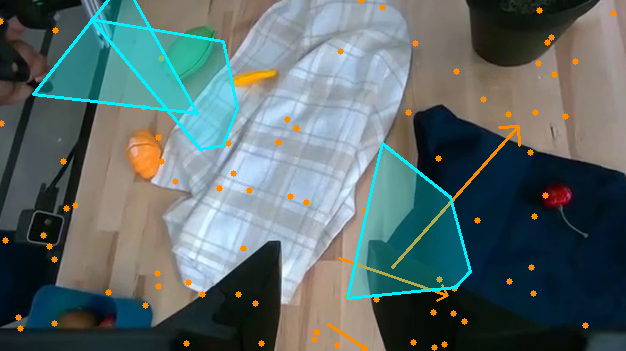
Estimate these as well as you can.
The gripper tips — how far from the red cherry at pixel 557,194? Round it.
31 centimetres

